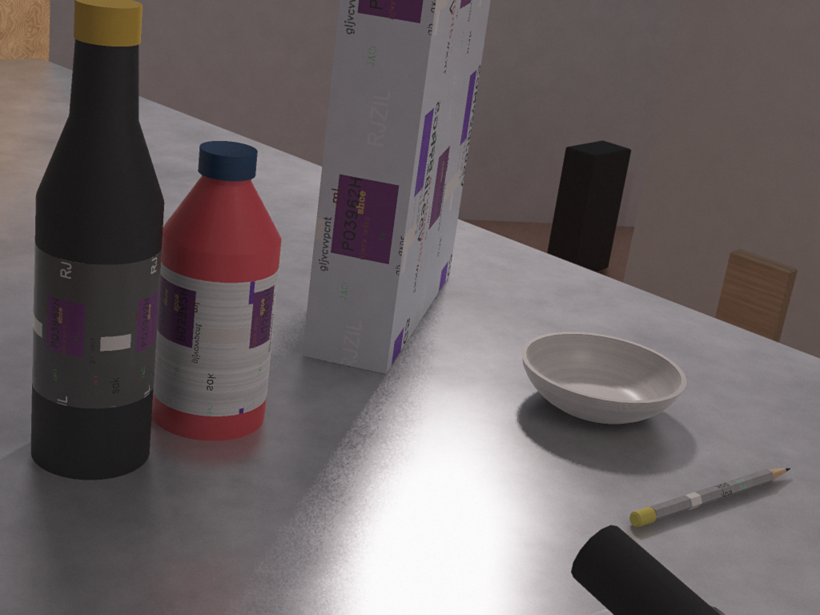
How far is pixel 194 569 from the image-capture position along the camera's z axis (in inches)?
22.40

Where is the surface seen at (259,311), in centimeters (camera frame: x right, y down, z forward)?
(-7.9, 0.2, 66.7)

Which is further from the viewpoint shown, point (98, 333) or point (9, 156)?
point (9, 156)

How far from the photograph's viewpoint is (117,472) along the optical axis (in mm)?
634

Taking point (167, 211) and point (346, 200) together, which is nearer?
point (346, 200)

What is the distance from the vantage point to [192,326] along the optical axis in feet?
2.16

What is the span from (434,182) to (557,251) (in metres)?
2.92

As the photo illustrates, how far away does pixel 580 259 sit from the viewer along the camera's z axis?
3684mm

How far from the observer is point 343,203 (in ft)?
2.49

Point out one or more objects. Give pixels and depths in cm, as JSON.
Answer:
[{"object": "pencil", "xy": [704, 496], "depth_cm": 68.1}, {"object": "bowl", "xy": [601, 376], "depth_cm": 81.4}]

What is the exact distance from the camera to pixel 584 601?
58.5cm

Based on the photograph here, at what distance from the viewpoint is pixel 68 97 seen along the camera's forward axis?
1338 millimetres

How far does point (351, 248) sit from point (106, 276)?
0.21 metres

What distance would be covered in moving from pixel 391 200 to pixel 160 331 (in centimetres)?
16.4

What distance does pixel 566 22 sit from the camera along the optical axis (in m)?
3.93

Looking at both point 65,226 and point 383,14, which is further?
point 383,14

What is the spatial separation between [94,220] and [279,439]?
0.18 meters

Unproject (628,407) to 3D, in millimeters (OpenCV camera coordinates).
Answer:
(127, 58, 733)
